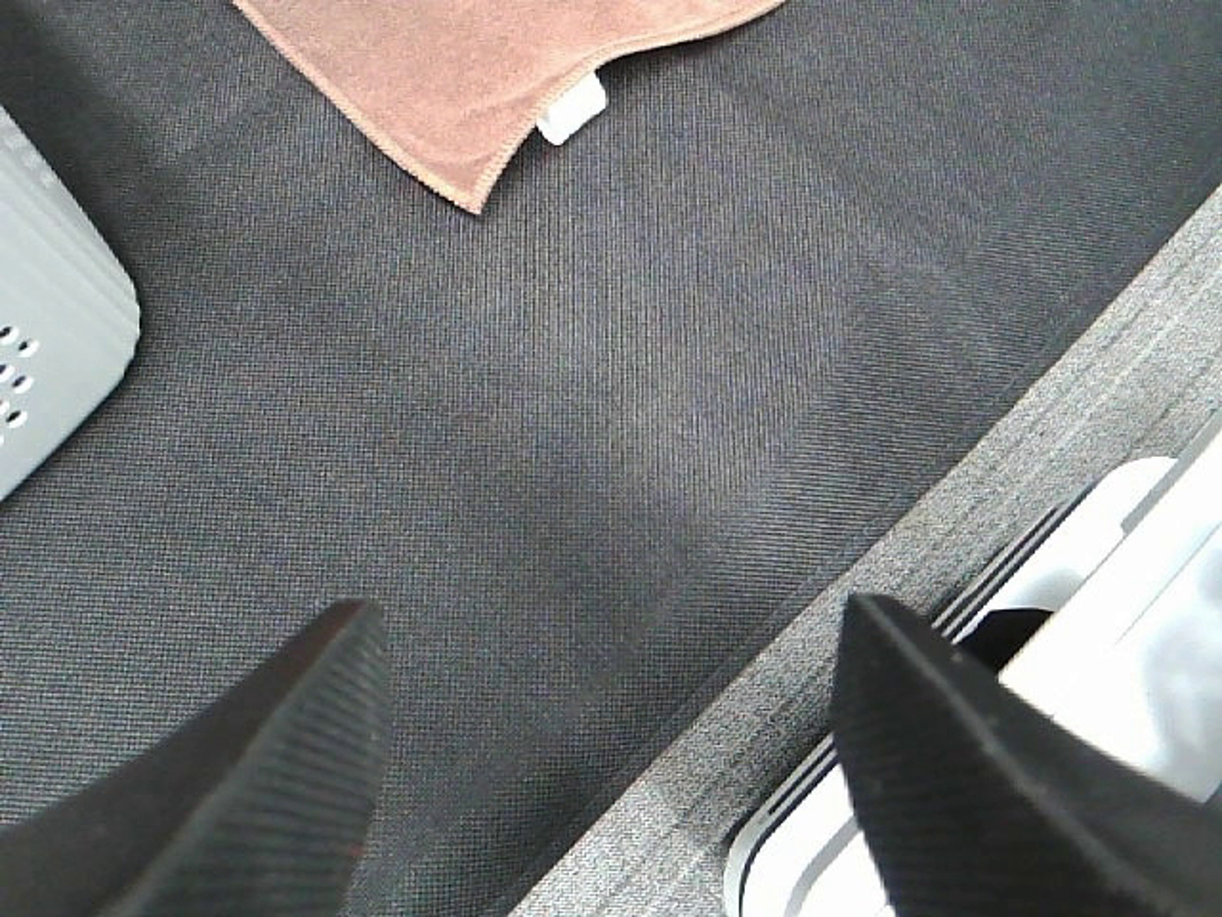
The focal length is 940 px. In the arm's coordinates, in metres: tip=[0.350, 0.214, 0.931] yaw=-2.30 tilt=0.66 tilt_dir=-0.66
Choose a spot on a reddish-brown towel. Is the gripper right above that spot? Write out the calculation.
Reddish-brown towel: pixel (447, 81)
Spot straight below the gripper: (622, 688)
Offset right in the image ≈ -0.074 m
Offset up in the image ≈ 0.239 m
Image right, in the arm's axes = (cos(yaw), sin(yaw)) = (cos(-2.30), sin(-2.30)) = (-0.666, -0.746)
Image up, in the arm's axes = (-sin(yaw), cos(yaw)) = (0.746, -0.666)
Move = offset right × image right + offset up × image up = -0.074 × (-0.666, -0.746) + 0.239 × (0.746, -0.666) = (0.228, -0.104) m
New position = tip + move = (0.350, 0.214) + (0.228, -0.104) = (0.578, 0.110) m
Length of the move = √(0.228² + (-0.104)²) = 0.251 m
Lined up (within 0.02 m)? 0.251 ≥ 0.02, so no
